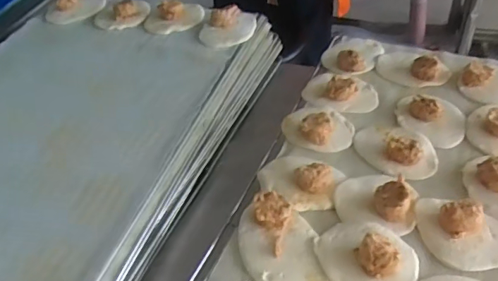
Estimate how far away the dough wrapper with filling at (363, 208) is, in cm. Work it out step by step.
Opposite edges: (334, 194), (414, 214)
Real size: about 9.3 cm
Apparent size = sqrt((414 - 334)^2 + (214 - 194)^2) = 82 px
Focal length: about 490 px
Distance = focal length * real size / apparent size = 490 * 9.3 / 82 = 55.6 cm
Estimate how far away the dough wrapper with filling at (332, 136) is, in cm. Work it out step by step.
Opposite edges: (281, 129), (354, 129)
Real size: about 9.8 cm
Apparent size = 354 - 281 = 73 px
Distance = focal length * real size / apparent size = 490 * 9.8 / 73 = 65.8 cm
